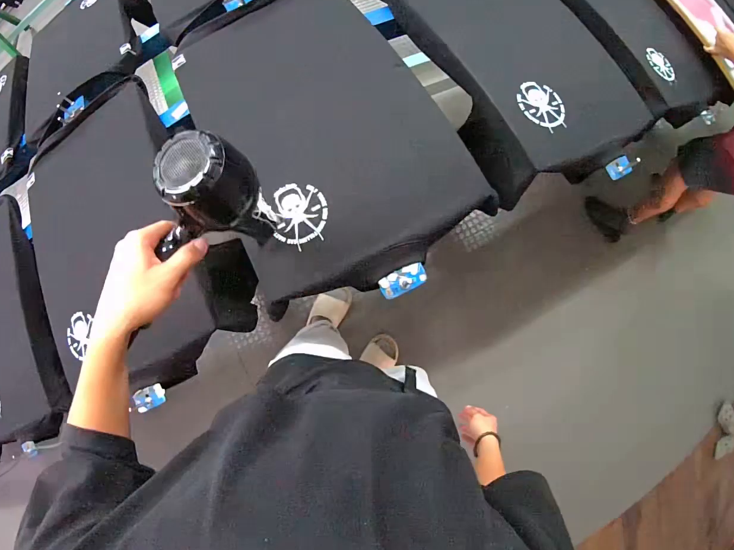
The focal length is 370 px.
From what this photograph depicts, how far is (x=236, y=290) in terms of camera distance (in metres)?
0.63

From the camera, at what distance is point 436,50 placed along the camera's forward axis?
64.9 centimetres

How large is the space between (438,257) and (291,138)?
0.95 meters

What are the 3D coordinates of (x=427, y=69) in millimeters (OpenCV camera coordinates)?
(271, -839, 1315)

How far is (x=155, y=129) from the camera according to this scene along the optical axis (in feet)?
2.03

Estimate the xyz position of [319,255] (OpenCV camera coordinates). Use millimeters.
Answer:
(-75, -32, 572)

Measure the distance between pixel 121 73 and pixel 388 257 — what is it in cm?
77.7

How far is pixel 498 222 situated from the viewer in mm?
1351

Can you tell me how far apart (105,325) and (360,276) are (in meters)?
0.39

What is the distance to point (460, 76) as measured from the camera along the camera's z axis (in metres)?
0.63

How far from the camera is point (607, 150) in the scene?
1.888 ft

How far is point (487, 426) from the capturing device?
2.063ft

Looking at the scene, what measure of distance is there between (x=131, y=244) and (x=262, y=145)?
36.3cm

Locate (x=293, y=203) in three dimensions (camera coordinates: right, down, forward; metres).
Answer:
(-0.118, -0.117, 0.577)

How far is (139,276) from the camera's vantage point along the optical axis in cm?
27.4

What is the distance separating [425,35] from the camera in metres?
0.63
